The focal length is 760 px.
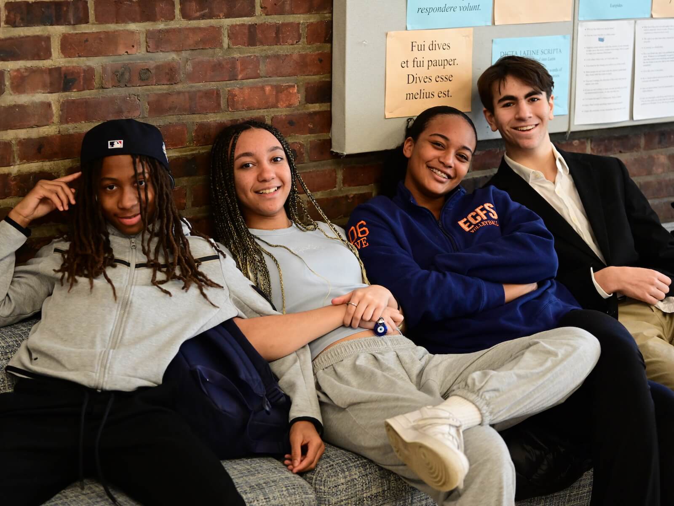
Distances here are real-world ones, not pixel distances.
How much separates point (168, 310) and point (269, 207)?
47 centimetres

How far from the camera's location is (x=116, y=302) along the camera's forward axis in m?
1.80

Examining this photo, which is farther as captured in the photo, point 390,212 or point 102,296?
point 390,212

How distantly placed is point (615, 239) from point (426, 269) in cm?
72

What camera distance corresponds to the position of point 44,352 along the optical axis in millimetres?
1728

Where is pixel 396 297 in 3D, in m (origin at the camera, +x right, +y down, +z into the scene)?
(0.17, 0.12, 2.13)

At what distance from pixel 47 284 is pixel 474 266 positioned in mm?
1150

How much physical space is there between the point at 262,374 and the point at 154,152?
62 cm

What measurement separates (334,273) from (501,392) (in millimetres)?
642

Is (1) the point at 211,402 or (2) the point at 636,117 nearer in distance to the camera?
(1) the point at 211,402

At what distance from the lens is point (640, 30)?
2935 millimetres

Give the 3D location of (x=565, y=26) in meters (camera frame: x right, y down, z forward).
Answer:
(0.82, -0.82, 2.75)

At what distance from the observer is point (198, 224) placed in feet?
7.47

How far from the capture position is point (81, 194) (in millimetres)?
1922

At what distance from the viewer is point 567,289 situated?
96.0 inches

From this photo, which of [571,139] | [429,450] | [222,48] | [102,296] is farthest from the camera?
[571,139]

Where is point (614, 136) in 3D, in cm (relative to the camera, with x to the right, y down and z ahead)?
(110, -46, 302)

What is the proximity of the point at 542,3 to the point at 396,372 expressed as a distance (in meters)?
1.53

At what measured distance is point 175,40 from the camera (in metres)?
2.12

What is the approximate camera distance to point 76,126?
2024 millimetres

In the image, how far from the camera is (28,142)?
197 cm

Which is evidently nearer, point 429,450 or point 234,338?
point 429,450

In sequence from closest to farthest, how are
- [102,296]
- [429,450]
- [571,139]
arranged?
[429,450] → [102,296] → [571,139]
